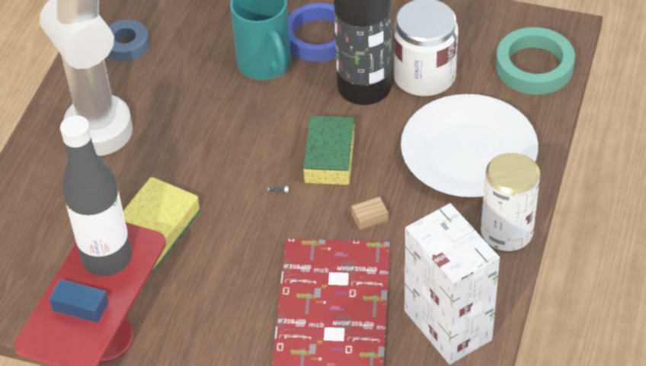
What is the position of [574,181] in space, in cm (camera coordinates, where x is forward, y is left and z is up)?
(287.2, -49.0, 0.2)

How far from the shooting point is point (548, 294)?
2.703m

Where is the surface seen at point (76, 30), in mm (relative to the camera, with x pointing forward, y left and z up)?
(1819, 305, 189)

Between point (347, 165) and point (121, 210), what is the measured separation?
356 millimetres

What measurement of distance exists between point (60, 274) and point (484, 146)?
23.52 inches

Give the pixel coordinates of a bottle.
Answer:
[93,203]

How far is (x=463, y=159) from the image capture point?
1.956 metres

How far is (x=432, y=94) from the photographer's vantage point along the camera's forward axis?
203.0 centimetres

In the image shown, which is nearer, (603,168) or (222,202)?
(222,202)

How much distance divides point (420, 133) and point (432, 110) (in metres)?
0.040

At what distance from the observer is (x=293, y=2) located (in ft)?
7.112

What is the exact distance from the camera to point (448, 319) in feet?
5.555

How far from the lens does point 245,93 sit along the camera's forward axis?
2054 mm

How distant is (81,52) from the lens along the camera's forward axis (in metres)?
1.843

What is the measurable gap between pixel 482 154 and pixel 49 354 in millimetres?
643

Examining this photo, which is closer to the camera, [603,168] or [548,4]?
[603,168]

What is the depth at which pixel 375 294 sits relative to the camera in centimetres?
181.4

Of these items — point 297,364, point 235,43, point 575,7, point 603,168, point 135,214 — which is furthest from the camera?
point 575,7
